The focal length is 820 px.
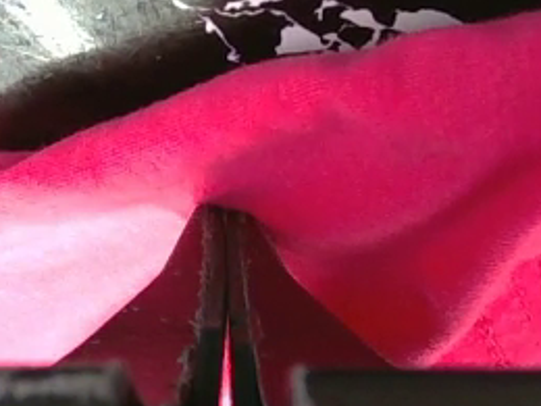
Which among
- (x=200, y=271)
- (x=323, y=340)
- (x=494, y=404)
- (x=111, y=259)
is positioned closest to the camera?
(x=494, y=404)

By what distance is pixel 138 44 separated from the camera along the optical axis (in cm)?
12.1

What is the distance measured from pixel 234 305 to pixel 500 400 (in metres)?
0.069

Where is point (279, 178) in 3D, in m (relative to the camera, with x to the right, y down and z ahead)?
(0.001, -0.004, 0.124)

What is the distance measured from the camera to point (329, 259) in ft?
0.439

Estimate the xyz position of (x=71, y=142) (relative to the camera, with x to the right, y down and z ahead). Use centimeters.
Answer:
(-3.3, -1.0, 13.2)

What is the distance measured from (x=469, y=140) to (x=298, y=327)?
0.037 metres

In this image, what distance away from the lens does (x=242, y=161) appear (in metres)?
0.123

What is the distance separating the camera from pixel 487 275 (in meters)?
0.123

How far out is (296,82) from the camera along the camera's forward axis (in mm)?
114

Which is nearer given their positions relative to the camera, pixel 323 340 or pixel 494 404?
pixel 494 404

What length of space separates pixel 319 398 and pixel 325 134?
0.084 m

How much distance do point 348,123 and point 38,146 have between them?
6.0 cm

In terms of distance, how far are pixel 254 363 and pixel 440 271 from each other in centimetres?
5.2

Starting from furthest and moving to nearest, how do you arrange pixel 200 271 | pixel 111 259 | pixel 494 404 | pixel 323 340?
pixel 111 259
pixel 200 271
pixel 323 340
pixel 494 404

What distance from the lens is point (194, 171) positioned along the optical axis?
126mm

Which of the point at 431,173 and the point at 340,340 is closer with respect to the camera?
the point at 340,340

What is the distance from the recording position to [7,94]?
0.134m

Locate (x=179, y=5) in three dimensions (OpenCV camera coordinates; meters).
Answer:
(-0.013, -0.028, 0.114)

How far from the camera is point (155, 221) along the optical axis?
0.460 ft

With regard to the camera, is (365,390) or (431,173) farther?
(431,173)

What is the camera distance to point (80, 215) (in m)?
0.138

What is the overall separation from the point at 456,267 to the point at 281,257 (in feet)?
0.093
